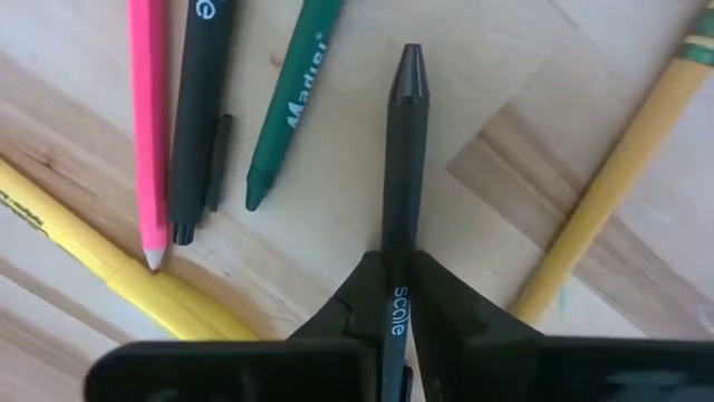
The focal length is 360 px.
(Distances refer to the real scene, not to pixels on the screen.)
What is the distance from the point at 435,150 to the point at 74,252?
11.2cm

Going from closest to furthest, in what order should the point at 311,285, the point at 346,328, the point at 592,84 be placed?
the point at 346,328 < the point at 592,84 < the point at 311,285

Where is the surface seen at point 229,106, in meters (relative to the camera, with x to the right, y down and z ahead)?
(-0.033, -0.025, 0.092)

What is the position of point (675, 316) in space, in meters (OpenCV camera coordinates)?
(0.092, 0.033, 0.104)

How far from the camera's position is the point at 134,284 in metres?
0.11

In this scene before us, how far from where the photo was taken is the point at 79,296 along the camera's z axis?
0.12 meters

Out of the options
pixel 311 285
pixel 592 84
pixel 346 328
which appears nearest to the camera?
pixel 346 328

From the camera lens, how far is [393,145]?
87 millimetres

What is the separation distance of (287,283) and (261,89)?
57mm

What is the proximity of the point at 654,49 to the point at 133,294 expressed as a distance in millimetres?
152

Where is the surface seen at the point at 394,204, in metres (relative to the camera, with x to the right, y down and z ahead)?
(0.009, 0.000, 0.092)

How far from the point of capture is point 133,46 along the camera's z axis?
0.08 metres

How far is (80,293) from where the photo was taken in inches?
4.79

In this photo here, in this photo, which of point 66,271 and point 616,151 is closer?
point 616,151

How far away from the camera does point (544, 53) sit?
81mm

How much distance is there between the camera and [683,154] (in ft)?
0.28

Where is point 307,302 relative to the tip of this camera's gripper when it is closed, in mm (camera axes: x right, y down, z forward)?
(-27, 12, 5)

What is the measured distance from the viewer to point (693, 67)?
7.9cm

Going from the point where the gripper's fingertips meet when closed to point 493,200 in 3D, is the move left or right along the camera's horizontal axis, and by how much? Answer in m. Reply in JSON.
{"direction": "right", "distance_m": 0.025}

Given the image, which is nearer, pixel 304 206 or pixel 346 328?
pixel 346 328

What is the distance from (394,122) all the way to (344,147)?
0.01m

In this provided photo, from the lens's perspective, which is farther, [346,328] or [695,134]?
[695,134]

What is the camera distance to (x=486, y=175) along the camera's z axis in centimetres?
9.3

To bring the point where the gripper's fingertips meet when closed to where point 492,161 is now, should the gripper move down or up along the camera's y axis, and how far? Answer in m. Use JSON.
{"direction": "up", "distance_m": 0.029}

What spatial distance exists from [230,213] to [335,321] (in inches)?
2.14

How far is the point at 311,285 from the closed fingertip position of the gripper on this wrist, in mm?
26

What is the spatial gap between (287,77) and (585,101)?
69 millimetres
